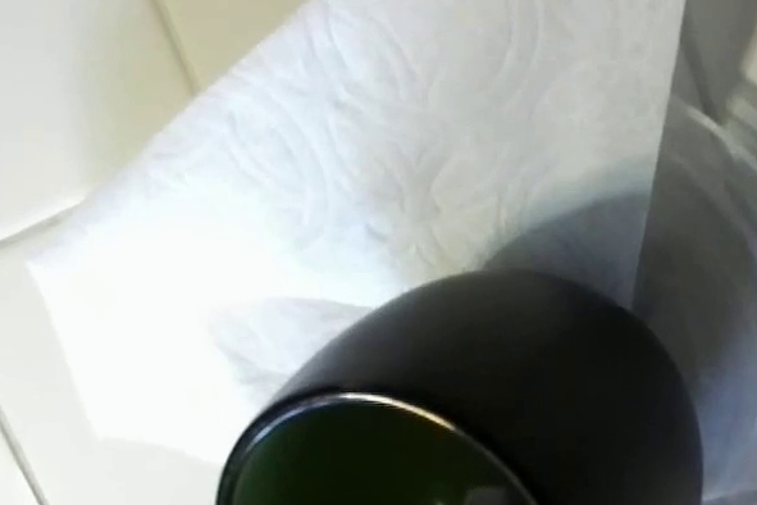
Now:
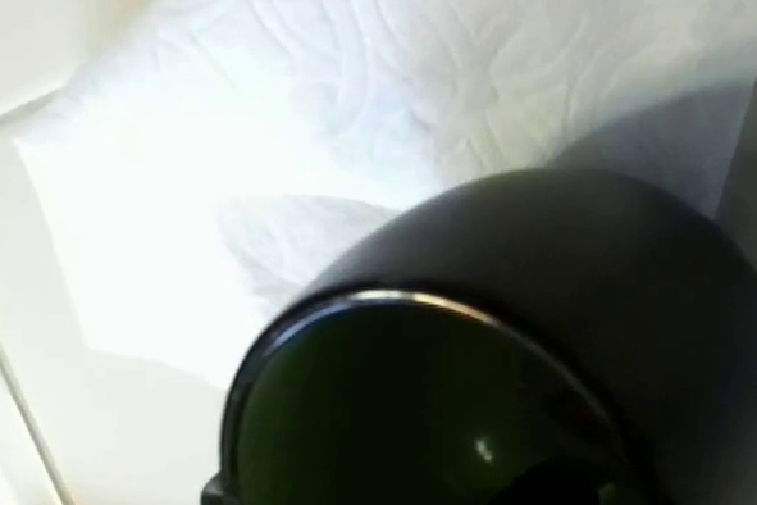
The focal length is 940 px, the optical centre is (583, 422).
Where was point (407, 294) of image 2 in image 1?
[362, 395]
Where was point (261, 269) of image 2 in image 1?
[246, 362]
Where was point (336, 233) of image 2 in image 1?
[310, 327]
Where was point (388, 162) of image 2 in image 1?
[351, 267]
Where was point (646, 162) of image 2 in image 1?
[569, 257]
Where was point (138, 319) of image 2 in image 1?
[140, 409]
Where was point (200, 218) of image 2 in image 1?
[191, 320]
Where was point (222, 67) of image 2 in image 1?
[205, 197]
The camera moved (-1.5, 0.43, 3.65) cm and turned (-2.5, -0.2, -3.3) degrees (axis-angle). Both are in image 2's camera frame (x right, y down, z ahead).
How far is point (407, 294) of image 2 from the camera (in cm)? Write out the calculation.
Match in image 1: (362, 395)
Lens distortion: small
Without the rotation = (362, 395) rotated by (2.5, 0.2, 3.3) degrees = (368, 341)
Disparity in y = 341 - 294 = 47 px
Pixels from centre = 341 - 422 = -81 px
Depth = (focal length × move down - pixels from centre × move ahead) / disparity = (940 × 0.43 - (-81) × 3.65) / 47 = (404.2 - (-295.65)) / 47 = 699.85 / 47 = 14.9 cm
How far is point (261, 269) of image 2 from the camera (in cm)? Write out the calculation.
Match in image 1: (246, 362)
Lens distortion: small
Without the rotation = (246, 362) rotated by (2.5, 0.2, 3.3) degrees = (253, 301)
Disparity in y = 301 - 269 = 32 px
Pixels from centre = 301 - 422 = -121 px
Depth = (focal length × move down - pixels from centre × move ahead) / disparity = (940 × 0.43 - (-121) × 3.65) / 32 = (404.2 - (-441.65)) / 32 = 845.85 / 32 = 26.4 cm
